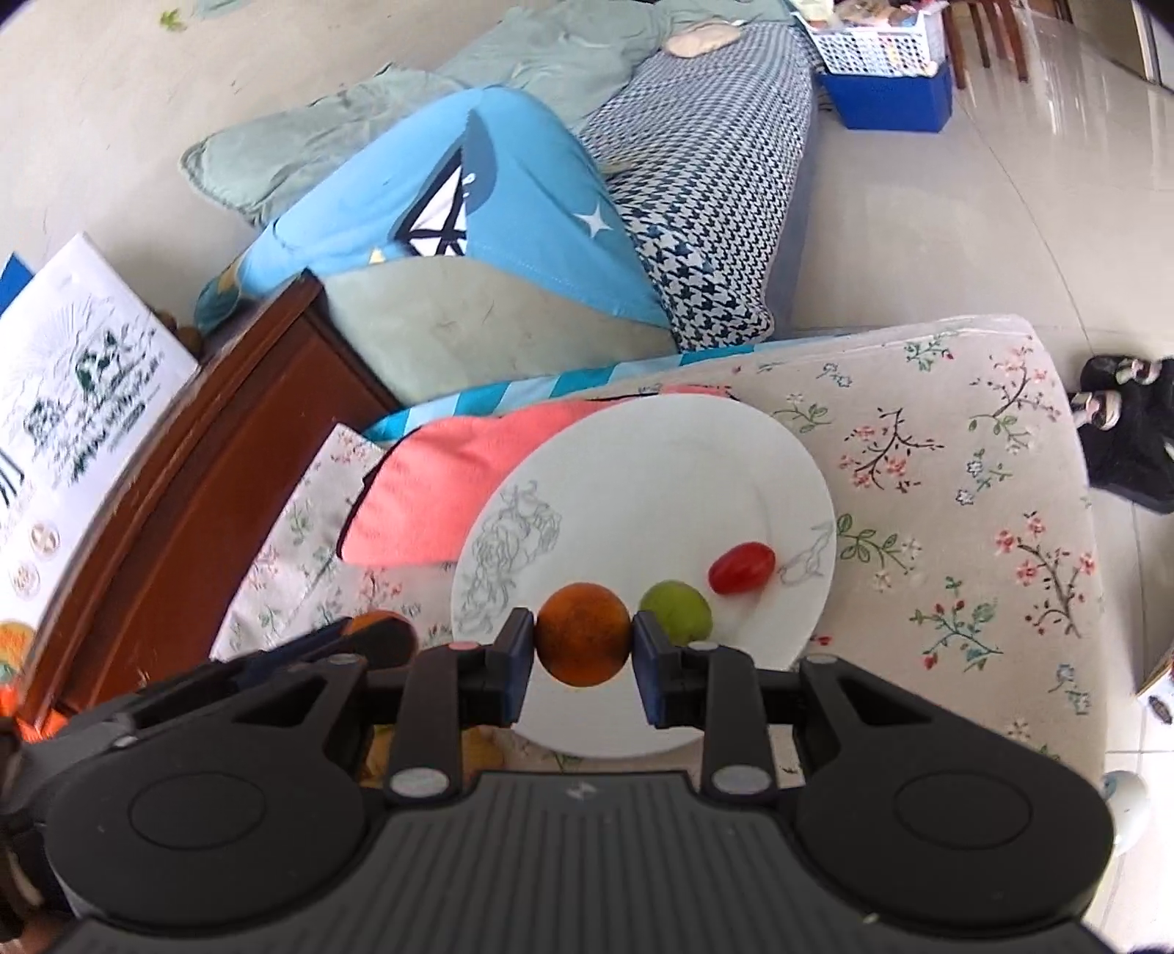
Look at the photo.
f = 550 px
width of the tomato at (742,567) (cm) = 2.1
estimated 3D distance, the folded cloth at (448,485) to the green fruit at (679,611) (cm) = 20.2
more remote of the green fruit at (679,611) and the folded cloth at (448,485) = folded cloth
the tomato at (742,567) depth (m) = 0.228
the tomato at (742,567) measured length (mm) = 31
